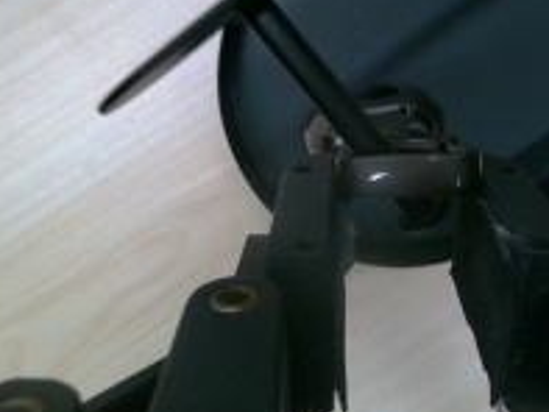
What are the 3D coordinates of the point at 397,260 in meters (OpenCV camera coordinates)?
(0.054, 0.024, 0.264)

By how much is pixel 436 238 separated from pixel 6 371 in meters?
0.21

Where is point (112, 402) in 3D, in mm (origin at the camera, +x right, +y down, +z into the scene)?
(-17, 21, 69)

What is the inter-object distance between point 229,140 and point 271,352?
199 millimetres

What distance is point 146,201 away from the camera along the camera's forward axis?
0.914 ft

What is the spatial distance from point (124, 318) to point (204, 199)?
7.0 cm

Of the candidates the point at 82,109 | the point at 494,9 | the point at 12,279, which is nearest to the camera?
the point at 494,9

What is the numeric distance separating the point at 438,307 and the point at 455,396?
0.05 meters

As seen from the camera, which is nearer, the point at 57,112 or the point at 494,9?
the point at 494,9

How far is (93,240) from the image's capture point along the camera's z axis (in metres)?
0.28

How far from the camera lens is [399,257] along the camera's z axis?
26.5 centimetres

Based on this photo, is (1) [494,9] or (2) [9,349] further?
(2) [9,349]

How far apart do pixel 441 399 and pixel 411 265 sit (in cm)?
8.1

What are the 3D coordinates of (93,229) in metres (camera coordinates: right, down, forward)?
(-0.080, 0.010, 0.284)

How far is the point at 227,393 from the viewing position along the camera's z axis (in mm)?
58

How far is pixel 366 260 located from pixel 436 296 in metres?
0.04

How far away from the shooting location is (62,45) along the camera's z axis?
262mm

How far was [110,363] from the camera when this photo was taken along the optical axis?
30.3 cm

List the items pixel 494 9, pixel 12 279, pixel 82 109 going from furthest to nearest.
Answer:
pixel 12 279 → pixel 82 109 → pixel 494 9

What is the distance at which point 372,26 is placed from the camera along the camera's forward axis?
9.85 inches

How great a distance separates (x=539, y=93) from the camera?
254 millimetres

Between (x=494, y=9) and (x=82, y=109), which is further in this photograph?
(x=82, y=109)

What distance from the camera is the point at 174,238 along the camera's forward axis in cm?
28.3
